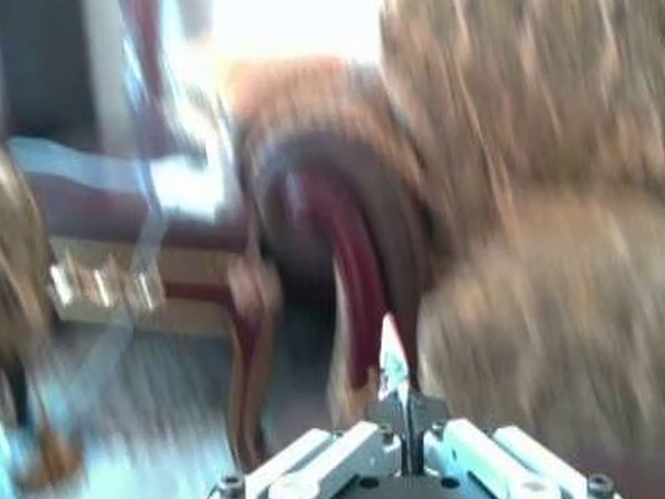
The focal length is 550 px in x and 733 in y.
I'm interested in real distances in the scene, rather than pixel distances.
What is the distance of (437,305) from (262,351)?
41.1 cm

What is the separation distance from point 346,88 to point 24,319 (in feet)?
2.16

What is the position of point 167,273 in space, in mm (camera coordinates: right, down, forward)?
(-345, 38, 1181)

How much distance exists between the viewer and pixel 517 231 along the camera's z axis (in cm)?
108.3

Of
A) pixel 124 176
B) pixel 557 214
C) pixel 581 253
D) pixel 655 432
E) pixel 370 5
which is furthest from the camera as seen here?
pixel 370 5

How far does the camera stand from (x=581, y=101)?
1.31m

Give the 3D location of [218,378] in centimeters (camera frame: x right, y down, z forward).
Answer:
(-25.0, 21.3, 123.6)

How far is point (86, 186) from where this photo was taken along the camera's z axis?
1306 mm

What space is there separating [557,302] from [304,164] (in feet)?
1.52

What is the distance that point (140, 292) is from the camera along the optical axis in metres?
1.20

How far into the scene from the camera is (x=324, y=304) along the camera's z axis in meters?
1.07

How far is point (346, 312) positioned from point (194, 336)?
383 mm

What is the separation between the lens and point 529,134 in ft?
4.42

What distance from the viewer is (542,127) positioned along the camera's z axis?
4.390 ft

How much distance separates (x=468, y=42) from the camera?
1.37 metres

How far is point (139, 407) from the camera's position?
1.32m

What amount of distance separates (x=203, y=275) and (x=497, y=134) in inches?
29.83

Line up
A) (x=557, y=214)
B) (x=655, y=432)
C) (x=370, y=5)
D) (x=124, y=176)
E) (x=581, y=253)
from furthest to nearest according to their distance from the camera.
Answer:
(x=370, y=5), (x=124, y=176), (x=557, y=214), (x=581, y=253), (x=655, y=432)

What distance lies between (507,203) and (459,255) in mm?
219

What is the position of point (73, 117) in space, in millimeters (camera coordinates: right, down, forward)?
(-910, -352, 1982)

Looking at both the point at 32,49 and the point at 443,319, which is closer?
the point at 443,319

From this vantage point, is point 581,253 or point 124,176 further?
point 124,176
